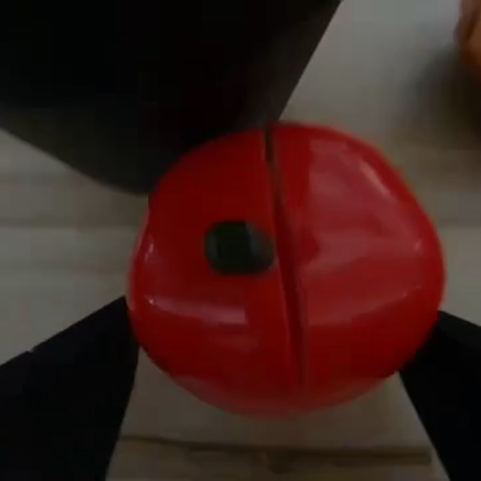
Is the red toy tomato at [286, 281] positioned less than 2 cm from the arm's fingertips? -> No.
